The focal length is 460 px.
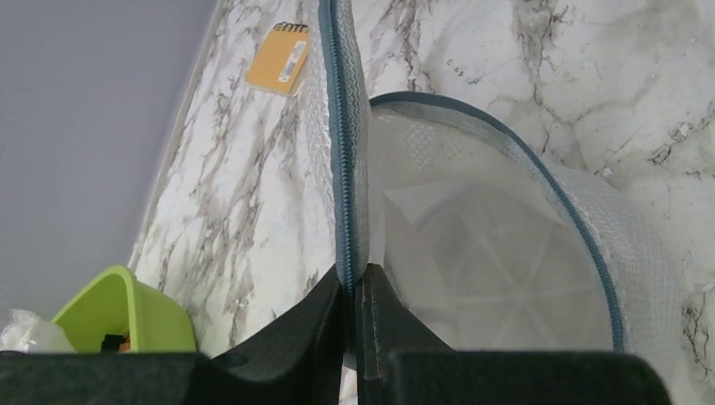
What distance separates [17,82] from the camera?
21.97 inches

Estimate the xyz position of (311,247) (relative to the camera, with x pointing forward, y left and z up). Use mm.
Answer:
(408, 40, -40)

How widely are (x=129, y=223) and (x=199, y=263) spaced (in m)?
0.195

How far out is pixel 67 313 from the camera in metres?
0.493

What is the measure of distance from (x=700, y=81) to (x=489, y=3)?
0.593 feet

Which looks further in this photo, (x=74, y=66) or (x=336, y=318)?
(x=74, y=66)

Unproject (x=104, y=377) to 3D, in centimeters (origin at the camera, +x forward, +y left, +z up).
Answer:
(3.3, 1.8, -1.3)

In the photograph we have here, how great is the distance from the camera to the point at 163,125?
2.268 feet

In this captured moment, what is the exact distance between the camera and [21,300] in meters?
0.543

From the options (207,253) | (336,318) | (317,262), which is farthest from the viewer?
(207,253)

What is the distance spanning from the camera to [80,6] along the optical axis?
618 millimetres

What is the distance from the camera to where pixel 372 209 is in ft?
0.418

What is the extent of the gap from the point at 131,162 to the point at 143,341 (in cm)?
34.5

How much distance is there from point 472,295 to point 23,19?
61.6 cm

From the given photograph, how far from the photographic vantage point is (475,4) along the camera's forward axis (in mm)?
393

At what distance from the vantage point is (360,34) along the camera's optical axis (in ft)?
1.579

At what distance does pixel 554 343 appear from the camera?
246 mm

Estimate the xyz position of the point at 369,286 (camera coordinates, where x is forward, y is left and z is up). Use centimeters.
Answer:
(11.8, -0.3, -2.1)

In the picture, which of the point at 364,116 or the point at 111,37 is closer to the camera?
the point at 364,116

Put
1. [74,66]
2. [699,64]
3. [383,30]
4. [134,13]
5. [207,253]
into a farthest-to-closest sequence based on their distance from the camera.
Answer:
[134,13]
[74,66]
[207,253]
[383,30]
[699,64]

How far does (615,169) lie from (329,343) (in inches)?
9.76

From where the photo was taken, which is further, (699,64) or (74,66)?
(74,66)

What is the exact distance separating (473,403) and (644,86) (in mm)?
308
